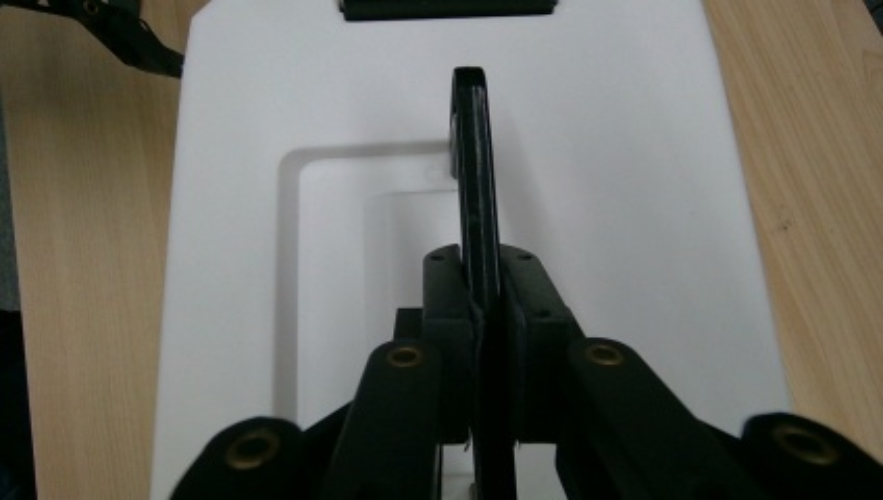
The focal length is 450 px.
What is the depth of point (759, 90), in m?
0.314
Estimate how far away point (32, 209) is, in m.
0.283
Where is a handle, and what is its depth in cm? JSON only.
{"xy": [477, 178], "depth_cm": 9.3}
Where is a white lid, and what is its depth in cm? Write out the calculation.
Position in the image: (625, 157)
Edges: (168, 252), (743, 185)
Span in the image = sqrt((743 - 168)**2 + (252 - 185)**2) = 579 px
Real span ~ 19.5 cm
Distance = focal length * real span / span in the image = 450 * 19.5 / 579 = 15.2 cm
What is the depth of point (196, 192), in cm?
15.4
